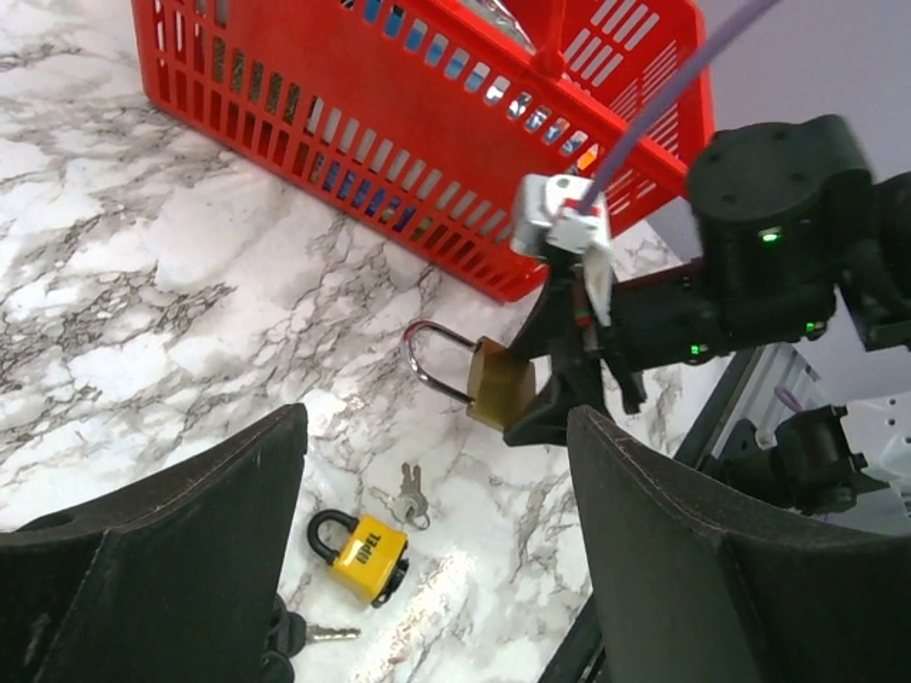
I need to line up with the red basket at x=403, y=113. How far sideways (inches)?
Left 1.3 inches

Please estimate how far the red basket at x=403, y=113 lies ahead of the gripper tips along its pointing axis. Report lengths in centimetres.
31.1 centimetres

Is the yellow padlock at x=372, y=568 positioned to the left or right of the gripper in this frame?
Left

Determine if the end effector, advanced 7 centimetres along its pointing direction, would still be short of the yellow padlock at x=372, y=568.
No

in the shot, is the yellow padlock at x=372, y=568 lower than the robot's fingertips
Yes

